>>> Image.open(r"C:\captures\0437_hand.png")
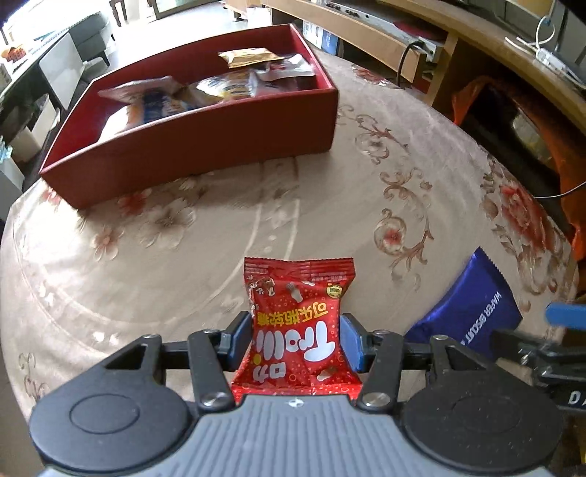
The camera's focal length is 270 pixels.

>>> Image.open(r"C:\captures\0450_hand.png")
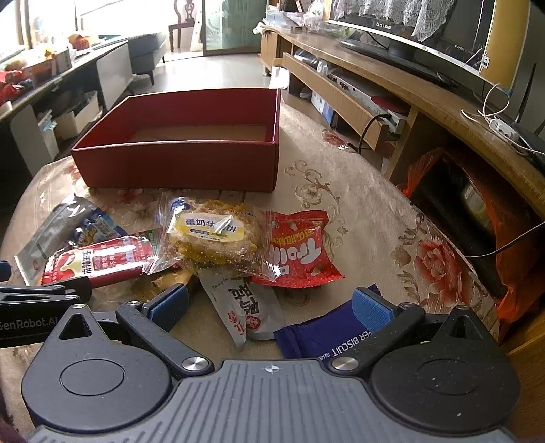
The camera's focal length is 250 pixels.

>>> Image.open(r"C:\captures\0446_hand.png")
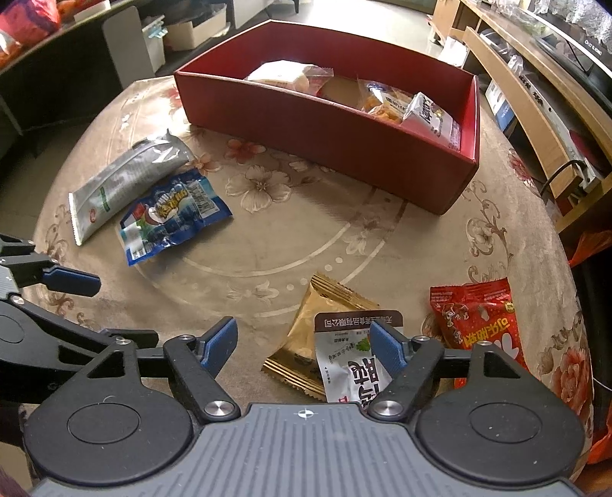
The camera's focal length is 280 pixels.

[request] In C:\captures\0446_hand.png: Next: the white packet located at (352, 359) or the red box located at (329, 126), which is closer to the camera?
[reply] The white packet
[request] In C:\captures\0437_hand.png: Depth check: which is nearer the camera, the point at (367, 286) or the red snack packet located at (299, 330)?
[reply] The red snack packet located at (299, 330)
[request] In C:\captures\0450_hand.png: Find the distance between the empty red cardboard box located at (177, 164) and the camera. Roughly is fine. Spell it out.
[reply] Twenty-seven centimetres
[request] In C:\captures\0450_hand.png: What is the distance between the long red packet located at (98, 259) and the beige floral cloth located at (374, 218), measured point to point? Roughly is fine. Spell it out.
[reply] Thirty centimetres
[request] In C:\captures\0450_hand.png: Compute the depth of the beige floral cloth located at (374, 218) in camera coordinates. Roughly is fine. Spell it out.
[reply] Twenty-nine centimetres
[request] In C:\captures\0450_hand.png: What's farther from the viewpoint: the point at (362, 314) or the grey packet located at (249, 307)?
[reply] The grey packet located at (249, 307)
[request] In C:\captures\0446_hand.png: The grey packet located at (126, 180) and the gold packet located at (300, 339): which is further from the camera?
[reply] The grey packet
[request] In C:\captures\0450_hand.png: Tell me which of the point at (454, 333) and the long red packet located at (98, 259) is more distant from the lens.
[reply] The long red packet located at (98, 259)
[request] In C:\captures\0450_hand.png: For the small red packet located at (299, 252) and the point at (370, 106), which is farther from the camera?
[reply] The point at (370, 106)
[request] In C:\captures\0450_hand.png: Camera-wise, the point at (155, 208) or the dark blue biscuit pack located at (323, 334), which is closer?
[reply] The dark blue biscuit pack located at (323, 334)
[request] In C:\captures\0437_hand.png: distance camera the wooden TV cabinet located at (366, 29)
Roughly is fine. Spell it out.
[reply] Thirty-four centimetres
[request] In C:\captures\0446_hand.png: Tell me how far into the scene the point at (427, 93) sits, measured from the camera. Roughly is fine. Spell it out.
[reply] Twenty-nine centimetres
